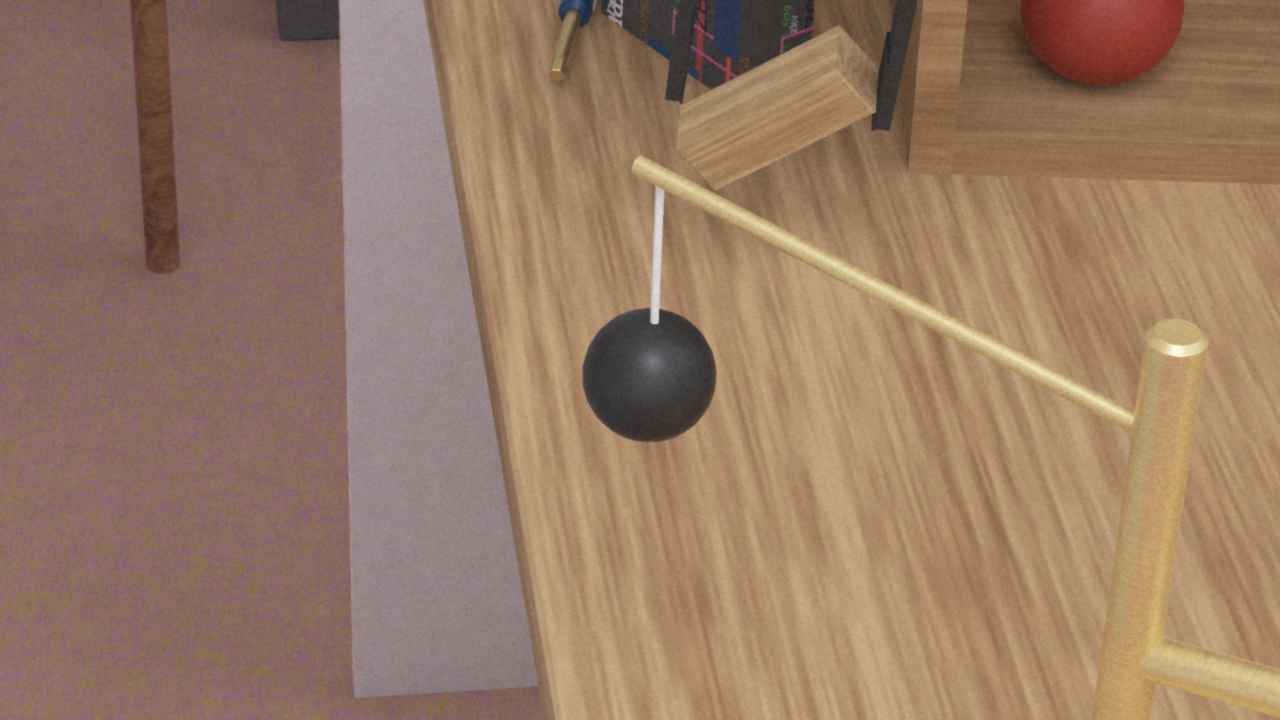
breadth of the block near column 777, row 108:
1.3 inches
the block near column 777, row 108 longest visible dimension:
3.1 inches
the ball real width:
1.5 inches
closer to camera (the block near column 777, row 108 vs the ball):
the ball
